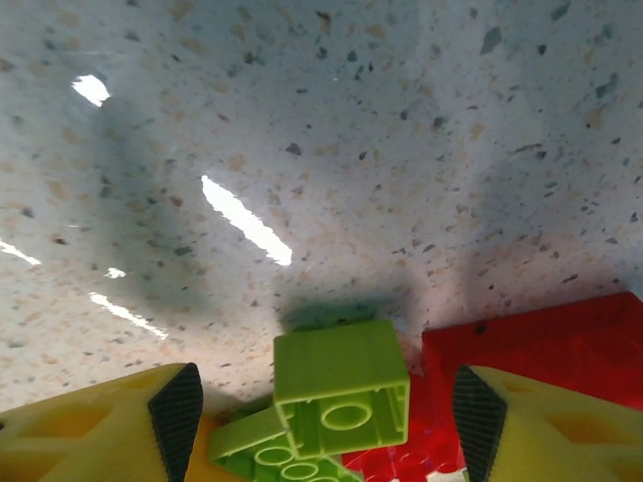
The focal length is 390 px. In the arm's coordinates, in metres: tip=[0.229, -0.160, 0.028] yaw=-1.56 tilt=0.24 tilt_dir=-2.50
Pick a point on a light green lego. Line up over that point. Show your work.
Light green lego: pixel (343, 384)
Going straight down, the gripper lands at: (326, 382)
Gap right in the image ≈ 0.004 m
Gap up in the image ≈ 0.003 m
Image right, in the arm's axes = (cos(yaw), sin(yaw)) = (cos(-1.56), sin(-1.56)) = (0.011, -1.000)
Image up, in the arm's axes = (-sin(yaw), cos(yaw)) = (1.000, 0.011)
Move = gap right * image right + gap up * image up = 0.004 * (0.011, -1.000) + 0.003 * (1.000, 0.011) = (0.003, -0.004) m
New position = tip + move = (0.229, -0.160) + (0.003, -0.004) = (0.232, -0.164) m
Distance to move = sqrt(0.003^2 + (-0.004)^2) = 0.005 m
Lined up before the move (within 0.02 m)? 0.005 < 0.02, so yes
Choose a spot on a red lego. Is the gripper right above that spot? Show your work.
Red lego: pixel (581, 346)
Going straight down, the gripper lands at: (326, 382)
Gap right in the image ≈ 0.070 m
Gap up in the image ≈ -0.003 m
Image right, in the arm's axes = (cos(yaw), sin(yaw)) = (cos(-1.56), sin(-1.56)) = (0.011, -1.000)
Image up, in the arm's axes = (-sin(yaw), cos(yaw)) = (1.000, 0.011)
Move = gap right * image right + gap up * image up = 0.070 * (0.011, -1.000) + (-0.003) * (1.000, 0.011) = (-0.002, -0.070) m
New position = tip + move = (0.229, -0.160) + (-0.002, -0.070) = (0.227, -0.230) m
Distance to move = sqrt((-0.002)^2 + (-0.070)^2) = 0.070 m
Lined up (within 0.02 m)? 0.070 >= 0.02, so no
